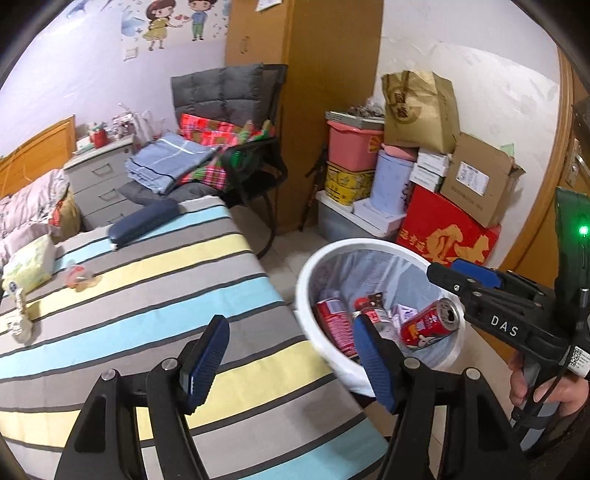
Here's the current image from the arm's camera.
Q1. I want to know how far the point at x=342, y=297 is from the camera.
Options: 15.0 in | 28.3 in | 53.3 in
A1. 15.0 in

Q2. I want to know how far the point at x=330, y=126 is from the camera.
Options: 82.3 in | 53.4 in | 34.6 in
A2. 34.6 in

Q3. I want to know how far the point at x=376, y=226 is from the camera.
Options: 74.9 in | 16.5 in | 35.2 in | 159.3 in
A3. 35.2 in

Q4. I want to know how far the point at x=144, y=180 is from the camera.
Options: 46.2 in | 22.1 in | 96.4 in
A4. 22.1 in

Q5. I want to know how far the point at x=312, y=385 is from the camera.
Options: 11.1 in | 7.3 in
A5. 7.3 in

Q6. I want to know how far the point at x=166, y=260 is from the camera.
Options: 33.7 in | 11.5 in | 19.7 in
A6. 11.5 in

